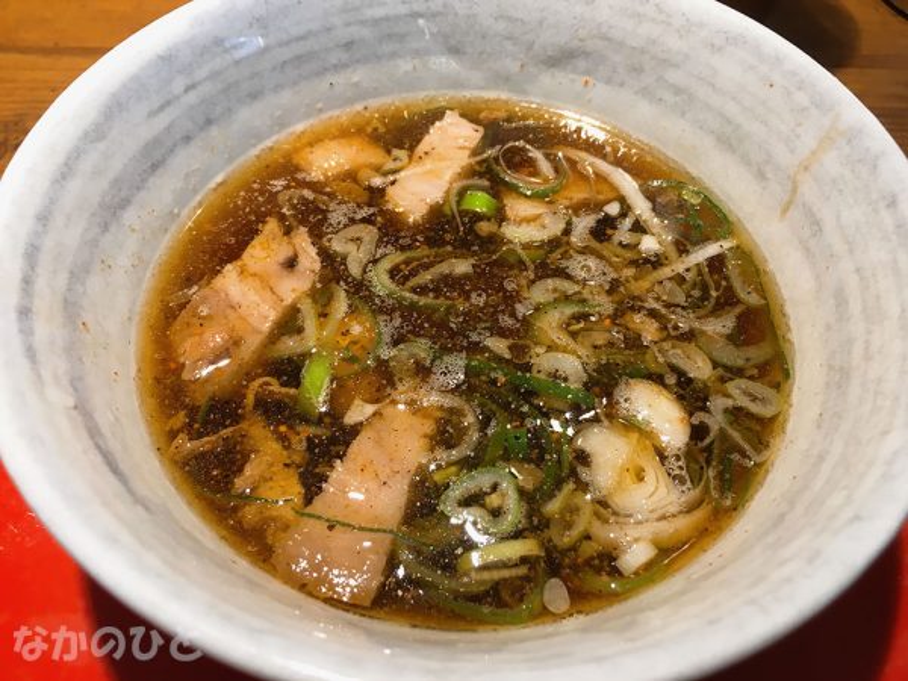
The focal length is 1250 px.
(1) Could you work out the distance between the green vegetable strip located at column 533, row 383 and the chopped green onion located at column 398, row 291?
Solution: 37 mm
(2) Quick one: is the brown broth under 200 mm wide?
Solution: yes
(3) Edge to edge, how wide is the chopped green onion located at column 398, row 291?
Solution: 11 mm
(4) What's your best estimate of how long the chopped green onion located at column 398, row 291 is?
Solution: 20 mm
